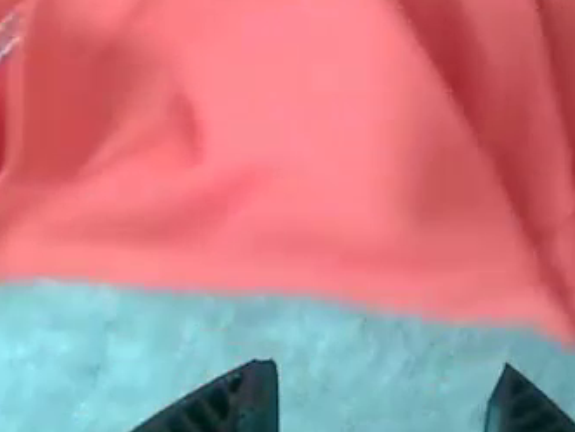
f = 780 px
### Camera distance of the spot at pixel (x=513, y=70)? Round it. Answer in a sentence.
Seen from the camera, the spot at pixel (x=513, y=70) lies at a depth of 6 inches.

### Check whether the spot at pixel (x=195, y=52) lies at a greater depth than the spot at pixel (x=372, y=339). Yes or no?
no

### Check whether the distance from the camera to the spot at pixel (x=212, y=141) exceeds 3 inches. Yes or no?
yes

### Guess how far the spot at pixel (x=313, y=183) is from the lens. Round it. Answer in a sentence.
The photo places the spot at pixel (x=313, y=183) at a depth of 6 inches.

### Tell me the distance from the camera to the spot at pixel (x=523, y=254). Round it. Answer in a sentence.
Relative to the camera, the spot at pixel (x=523, y=254) sits at a depth of 6 inches.

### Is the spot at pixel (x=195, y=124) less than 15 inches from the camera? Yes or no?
yes

